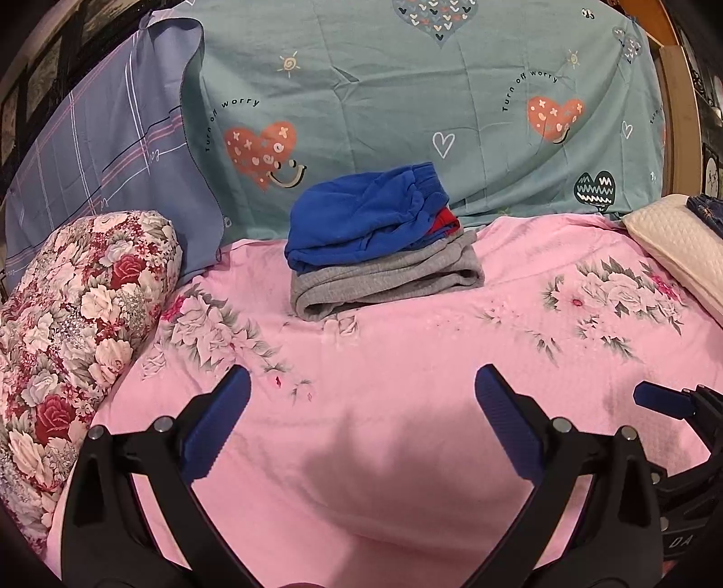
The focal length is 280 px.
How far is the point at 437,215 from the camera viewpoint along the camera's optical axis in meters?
0.32

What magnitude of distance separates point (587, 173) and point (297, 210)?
2.098ft

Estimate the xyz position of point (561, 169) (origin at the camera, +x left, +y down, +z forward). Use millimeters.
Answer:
(-412, -242, 427)

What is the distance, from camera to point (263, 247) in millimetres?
475

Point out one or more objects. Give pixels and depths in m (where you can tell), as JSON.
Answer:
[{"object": "red garment", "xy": [445, 222], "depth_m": 0.311}, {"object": "folded grey pants", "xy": [389, 281], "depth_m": 0.303}, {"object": "blue pants", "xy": [366, 213], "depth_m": 0.333}, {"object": "cream quilted pillow", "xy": [669, 240]}, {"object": "blue plaid pillow", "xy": [104, 149]}, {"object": "red floral bolster", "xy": [77, 317]}]

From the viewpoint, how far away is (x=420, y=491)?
0.16 metres

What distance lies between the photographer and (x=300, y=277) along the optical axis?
31.3 cm

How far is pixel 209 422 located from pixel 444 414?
0.20 metres

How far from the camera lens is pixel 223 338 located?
0.33 m

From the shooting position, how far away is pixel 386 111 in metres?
0.41

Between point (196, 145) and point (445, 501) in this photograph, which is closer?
point (445, 501)

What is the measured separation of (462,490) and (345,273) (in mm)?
243

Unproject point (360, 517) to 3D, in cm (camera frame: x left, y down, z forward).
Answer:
(0.1, 16.4, 14.7)

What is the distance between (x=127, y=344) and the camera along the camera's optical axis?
11.82 inches

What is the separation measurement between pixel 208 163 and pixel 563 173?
736 millimetres

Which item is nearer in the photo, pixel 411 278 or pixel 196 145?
pixel 411 278

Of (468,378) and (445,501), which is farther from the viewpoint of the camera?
(468,378)

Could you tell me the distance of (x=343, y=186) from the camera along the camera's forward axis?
370 millimetres
